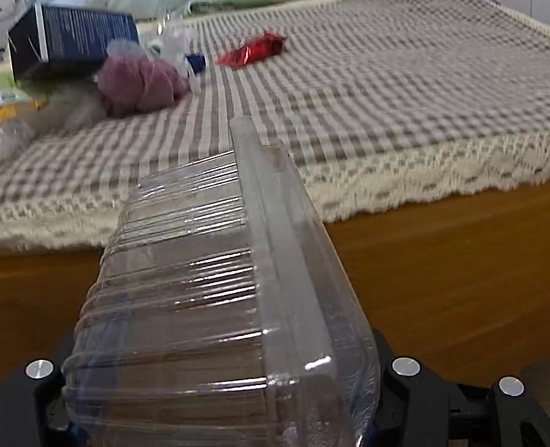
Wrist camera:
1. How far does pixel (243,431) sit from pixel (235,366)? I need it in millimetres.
roughly 15mm
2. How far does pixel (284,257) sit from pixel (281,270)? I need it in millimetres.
roughly 5mm
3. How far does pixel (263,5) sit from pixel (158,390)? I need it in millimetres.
roughly 1226mm
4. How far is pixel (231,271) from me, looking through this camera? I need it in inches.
roughly 3.6in
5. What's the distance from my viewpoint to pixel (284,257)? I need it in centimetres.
roughly 9.4cm
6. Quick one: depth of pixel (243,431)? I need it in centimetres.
roughly 6.9cm
